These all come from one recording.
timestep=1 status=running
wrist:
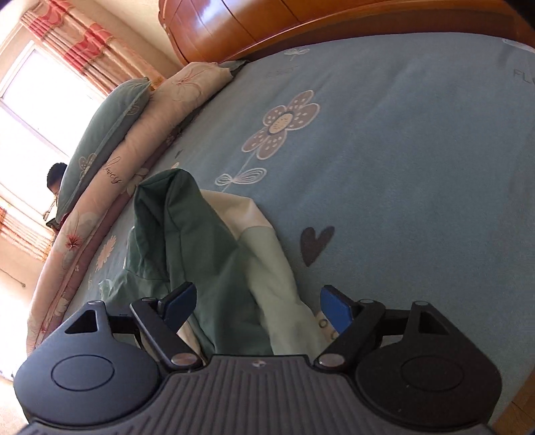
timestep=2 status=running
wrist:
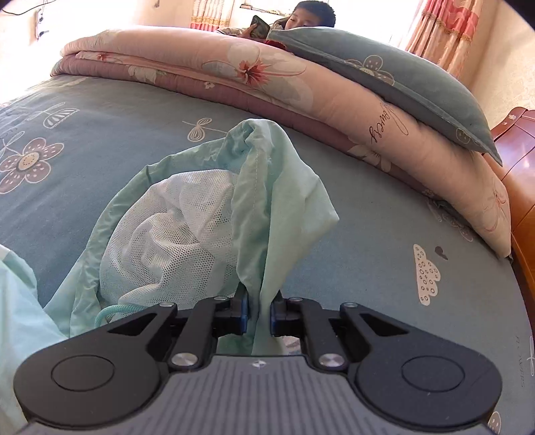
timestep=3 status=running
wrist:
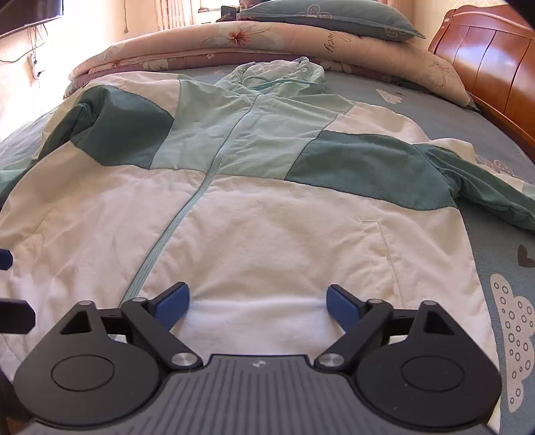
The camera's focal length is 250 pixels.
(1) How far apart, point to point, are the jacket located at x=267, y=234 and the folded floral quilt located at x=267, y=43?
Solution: Close to 33.5 inches.
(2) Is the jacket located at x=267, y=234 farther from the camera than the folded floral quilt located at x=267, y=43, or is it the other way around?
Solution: Looks like the folded floral quilt.
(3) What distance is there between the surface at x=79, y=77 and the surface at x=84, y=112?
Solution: roughly 48.0 inches
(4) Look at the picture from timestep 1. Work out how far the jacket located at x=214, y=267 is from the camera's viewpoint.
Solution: Around 8.4 inches.
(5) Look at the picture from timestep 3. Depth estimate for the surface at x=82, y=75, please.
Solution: Around 35.4 inches.
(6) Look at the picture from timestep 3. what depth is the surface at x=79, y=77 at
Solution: Roughly 35.6 inches from the viewpoint.
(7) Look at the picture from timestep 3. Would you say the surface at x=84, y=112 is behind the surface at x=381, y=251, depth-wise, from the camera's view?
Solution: yep
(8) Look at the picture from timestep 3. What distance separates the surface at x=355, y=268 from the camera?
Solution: Roughly 6.5 inches.
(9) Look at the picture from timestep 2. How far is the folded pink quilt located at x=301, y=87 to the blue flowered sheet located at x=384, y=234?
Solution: Around 14.8 inches.
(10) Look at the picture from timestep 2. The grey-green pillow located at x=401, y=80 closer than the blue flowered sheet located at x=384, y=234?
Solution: nope
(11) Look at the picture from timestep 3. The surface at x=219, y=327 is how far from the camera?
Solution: Depth: 5.5 inches.
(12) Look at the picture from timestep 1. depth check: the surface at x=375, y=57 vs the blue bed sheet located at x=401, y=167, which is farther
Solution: The surface at x=375, y=57 is the more distant one.
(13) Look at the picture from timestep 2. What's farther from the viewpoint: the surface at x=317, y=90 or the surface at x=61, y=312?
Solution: The surface at x=317, y=90, by depth.
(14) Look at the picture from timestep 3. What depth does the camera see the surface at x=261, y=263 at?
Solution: Its depth is about 6.7 inches.
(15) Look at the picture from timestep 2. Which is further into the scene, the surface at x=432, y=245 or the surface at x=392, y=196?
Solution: I think the surface at x=392, y=196.
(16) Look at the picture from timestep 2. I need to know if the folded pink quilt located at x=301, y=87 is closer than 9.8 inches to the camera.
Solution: nope
